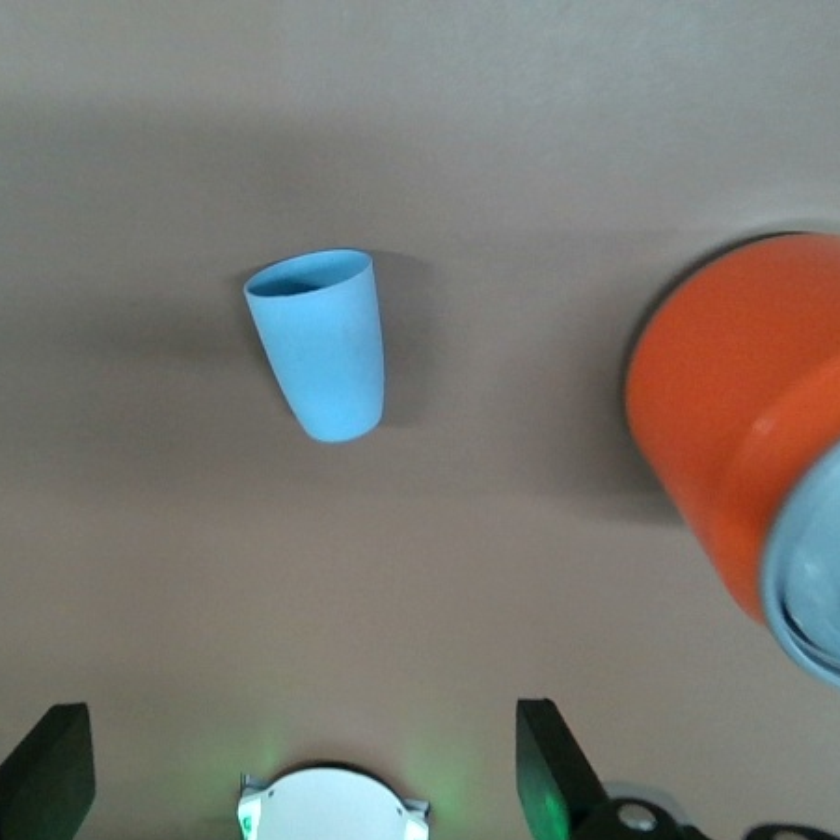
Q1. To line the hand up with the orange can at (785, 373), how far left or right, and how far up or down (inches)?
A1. 8.1 inches right, 3.0 inches up

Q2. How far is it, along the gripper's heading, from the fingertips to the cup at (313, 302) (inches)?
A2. approx. 10.0 inches

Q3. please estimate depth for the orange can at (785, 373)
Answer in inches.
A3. approx. 12.5 inches

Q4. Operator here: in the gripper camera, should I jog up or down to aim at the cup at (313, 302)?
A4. up

